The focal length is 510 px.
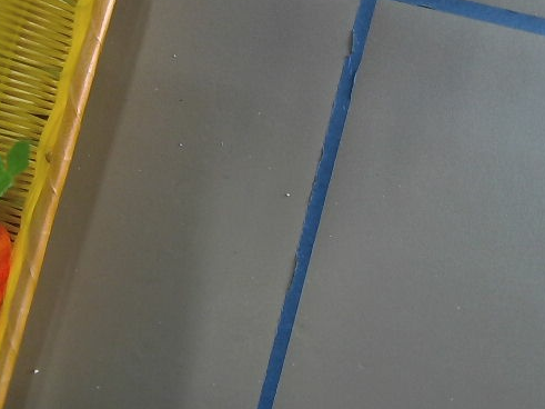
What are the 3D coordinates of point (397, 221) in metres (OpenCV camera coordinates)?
(0.082, 0.011, 0.340)

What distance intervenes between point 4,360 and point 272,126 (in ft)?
0.69

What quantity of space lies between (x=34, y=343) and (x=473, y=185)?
312mm

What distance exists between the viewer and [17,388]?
1.150 ft

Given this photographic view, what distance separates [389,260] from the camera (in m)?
0.34

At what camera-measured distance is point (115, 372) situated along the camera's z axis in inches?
13.80

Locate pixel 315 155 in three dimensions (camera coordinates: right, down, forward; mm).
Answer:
(28, -32, 335)

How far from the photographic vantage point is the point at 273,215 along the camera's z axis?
33.9 centimetres

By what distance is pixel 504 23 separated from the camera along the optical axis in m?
0.33

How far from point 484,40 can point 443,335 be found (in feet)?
0.63

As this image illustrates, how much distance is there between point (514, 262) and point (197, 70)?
242 mm

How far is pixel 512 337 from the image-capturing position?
35.1 centimetres

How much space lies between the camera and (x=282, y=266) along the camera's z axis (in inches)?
13.52

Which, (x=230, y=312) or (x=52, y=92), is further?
(x=230, y=312)

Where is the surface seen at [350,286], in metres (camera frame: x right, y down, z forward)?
(0.052, 0.054, 0.346)

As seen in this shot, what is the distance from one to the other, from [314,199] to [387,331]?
0.10 meters

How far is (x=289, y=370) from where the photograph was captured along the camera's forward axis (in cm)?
35.2

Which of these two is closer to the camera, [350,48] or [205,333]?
[350,48]

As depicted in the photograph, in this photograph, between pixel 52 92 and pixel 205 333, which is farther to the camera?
pixel 205 333

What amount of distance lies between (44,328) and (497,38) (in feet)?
1.16

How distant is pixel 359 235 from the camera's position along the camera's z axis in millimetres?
341
